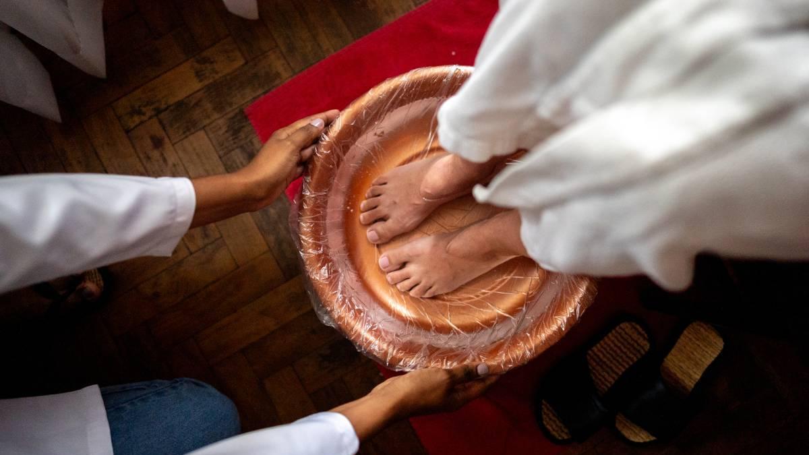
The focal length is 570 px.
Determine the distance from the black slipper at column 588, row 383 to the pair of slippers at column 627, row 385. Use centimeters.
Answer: 6.0 cm
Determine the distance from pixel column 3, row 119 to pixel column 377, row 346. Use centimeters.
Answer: 67.1 cm
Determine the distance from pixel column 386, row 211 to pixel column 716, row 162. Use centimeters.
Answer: 47.2 cm
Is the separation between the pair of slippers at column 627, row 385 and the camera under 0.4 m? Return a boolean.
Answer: false
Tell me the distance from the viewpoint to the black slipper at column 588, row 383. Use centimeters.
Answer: 83.7 cm
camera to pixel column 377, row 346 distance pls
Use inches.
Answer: 27.6 in
